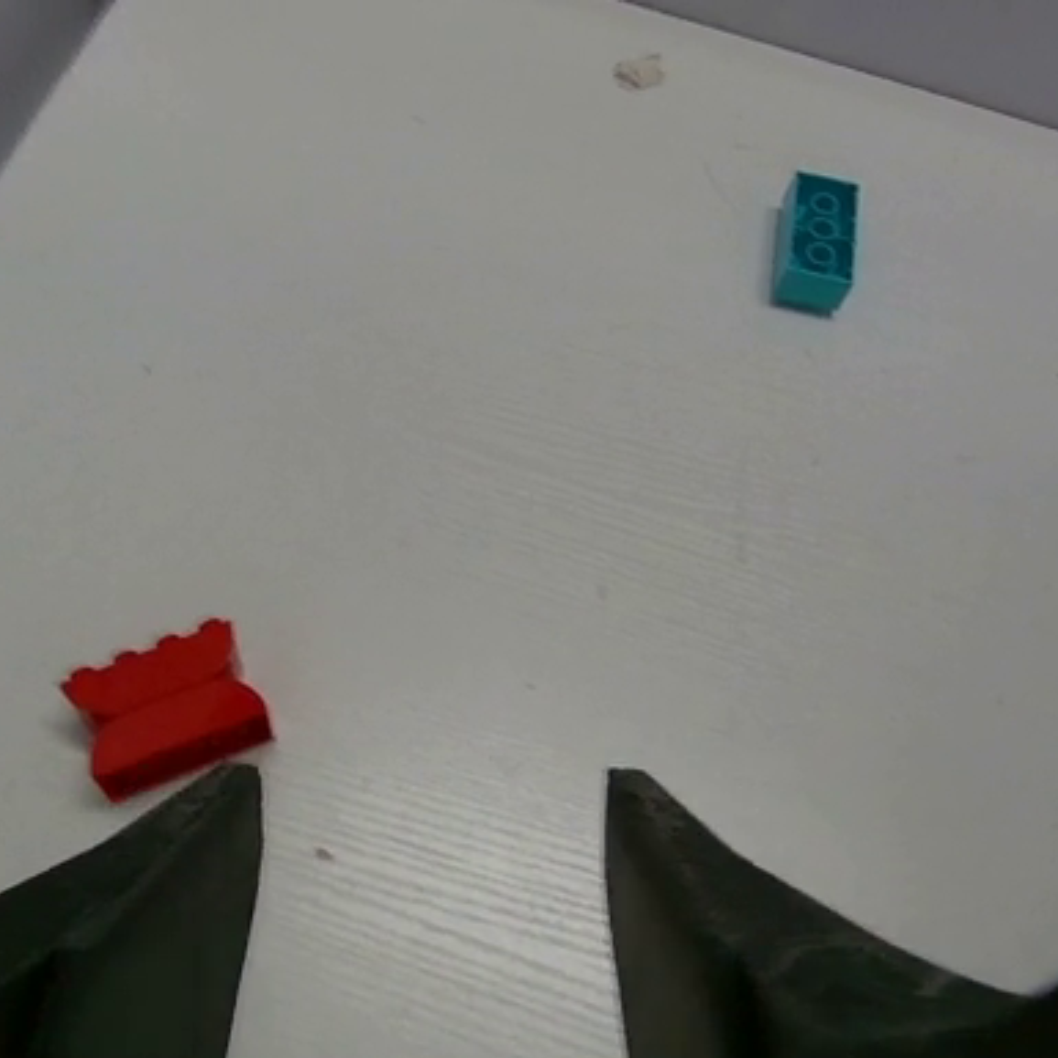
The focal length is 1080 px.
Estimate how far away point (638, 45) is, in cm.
57.3
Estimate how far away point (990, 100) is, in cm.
57.8
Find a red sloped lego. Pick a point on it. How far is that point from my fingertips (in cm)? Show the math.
Where the fingertips would meet: pixel (429, 791), depth ≈ 14.9 cm
Red sloped lego: pixel (210, 721), depth ≈ 37.0 cm
Ahead = object depth - fingertip depth = 37.0 - 14.9 = 22.1 cm
Right of the fingertips ≈ -8.3 cm
Down from the fingertips ≈ 0.1 cm
Straight-line distance = √(ahead² + right² + down²) = √(22.1² + (-8.3)² + 0.1²) = 23.6 cm
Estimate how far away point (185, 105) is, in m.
0.52
